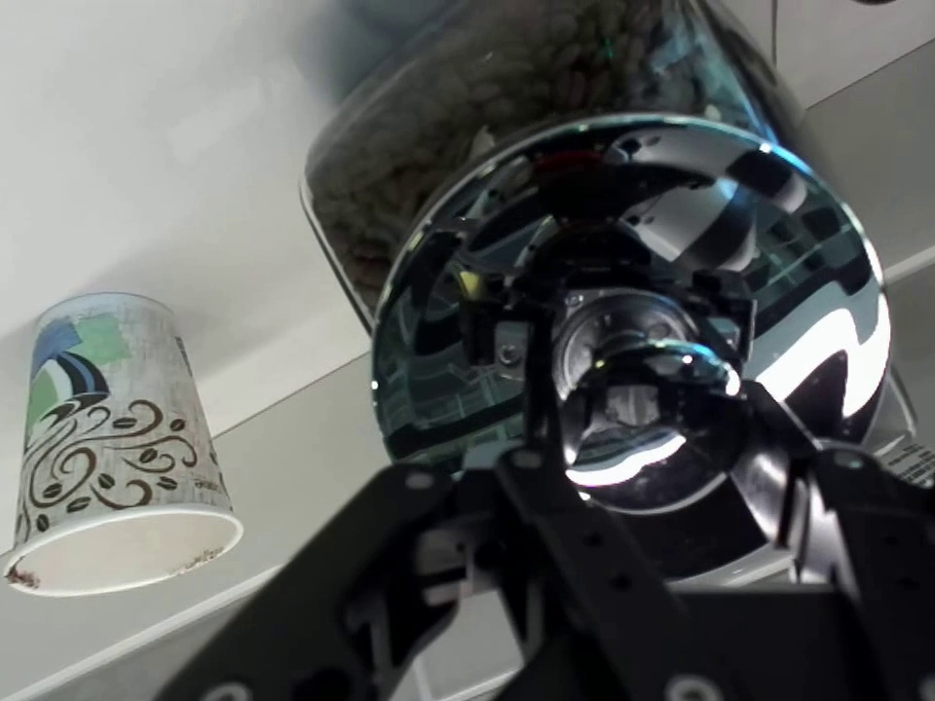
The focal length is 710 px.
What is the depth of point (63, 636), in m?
0.471
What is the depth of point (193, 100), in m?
0.254
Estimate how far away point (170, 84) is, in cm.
24.6
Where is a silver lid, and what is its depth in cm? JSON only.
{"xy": [634, 257], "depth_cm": 17.1}
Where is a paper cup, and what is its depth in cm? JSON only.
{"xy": [112, 439], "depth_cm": 28.1}
